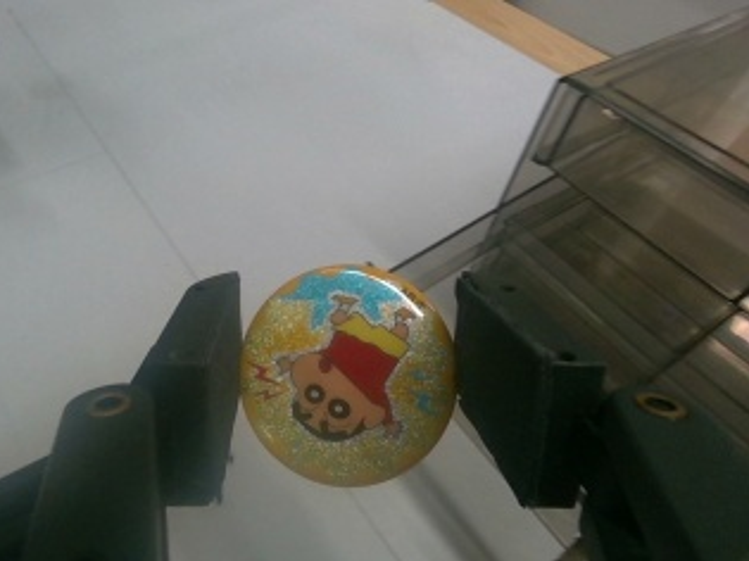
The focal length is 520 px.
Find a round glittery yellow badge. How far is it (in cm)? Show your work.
Position in the image: (348, 362)
Edge pixels: (348, 267), (348, 486)
Size in pixels = 486 - 267 = 219 px
Actual size ≈ 3.6 cm
Distance from the camera = focal length · actual size / size in pixels = 520 · 3.6 / 219 = 8.5 cm
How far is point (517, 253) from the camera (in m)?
0.21
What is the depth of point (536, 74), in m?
0.36
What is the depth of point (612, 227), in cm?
17.8
